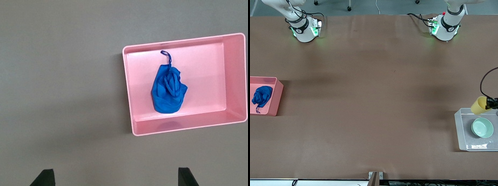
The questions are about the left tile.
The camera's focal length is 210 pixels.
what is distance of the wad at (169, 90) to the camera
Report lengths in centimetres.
Roughly 61.7 cm.
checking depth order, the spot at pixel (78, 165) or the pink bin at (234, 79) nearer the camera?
The pink bin at (234, 79) sits closer.
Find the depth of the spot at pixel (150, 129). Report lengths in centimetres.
The depth is 60.0 cm.
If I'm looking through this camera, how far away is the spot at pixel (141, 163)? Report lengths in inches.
About 27.1 in from the camera.
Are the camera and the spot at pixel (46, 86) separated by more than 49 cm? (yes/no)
yes
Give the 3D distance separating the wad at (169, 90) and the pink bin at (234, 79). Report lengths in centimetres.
That's roughly 19.2 cm.
